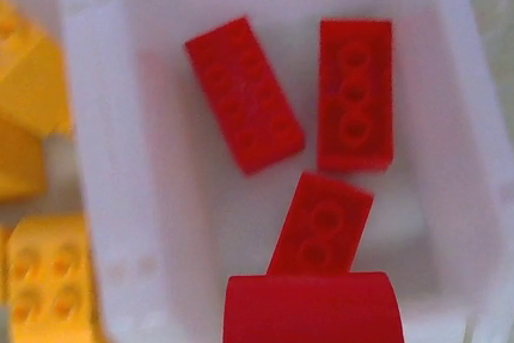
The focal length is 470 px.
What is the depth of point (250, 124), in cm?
20.1
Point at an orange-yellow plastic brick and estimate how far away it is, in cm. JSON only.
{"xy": [4, 55], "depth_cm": 15.5}
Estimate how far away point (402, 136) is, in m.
0.217
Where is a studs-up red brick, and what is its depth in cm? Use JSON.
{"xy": [356, 48], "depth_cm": 20.1}
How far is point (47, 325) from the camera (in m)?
0.174
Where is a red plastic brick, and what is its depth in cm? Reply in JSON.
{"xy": [261, 129], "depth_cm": 20.1}
